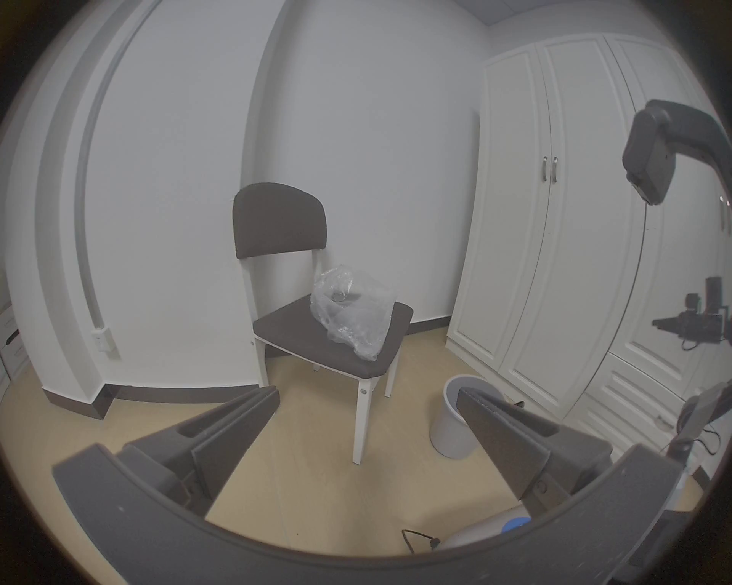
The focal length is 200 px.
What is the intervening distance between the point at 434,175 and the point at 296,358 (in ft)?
4.166

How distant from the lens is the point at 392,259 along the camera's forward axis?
1073 mm

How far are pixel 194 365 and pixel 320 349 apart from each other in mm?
578

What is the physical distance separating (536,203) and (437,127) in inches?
27.51

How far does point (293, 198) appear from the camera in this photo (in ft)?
1.800

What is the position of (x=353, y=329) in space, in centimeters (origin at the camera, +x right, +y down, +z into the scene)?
(-2.4, 7.2, 39.1)

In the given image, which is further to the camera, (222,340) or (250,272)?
(222,340)

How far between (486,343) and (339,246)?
0.900 m

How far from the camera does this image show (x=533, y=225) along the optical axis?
649 millimetres

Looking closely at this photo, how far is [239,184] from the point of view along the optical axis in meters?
0.462

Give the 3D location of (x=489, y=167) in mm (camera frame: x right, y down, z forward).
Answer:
(624, -636, 783)

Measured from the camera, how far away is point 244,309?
47.9 cm

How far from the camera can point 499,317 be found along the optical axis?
33.31 inches

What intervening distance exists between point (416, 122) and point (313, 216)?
0.808 meters

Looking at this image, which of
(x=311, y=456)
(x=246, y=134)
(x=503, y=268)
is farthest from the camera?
(x=503, y=268)

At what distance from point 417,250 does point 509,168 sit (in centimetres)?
65.1

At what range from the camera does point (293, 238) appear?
575 millimetres

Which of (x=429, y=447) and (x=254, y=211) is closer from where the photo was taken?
(x=254, y=211)

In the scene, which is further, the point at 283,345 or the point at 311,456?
the point at 311,456

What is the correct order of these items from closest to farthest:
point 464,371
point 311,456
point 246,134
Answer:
point 246,134 < point 311,456 < point 464,371

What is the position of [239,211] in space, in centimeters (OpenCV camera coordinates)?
(-29.8, -19.5, 39.9)

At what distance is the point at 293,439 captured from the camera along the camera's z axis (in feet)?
1.884

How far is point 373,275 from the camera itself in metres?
1.058
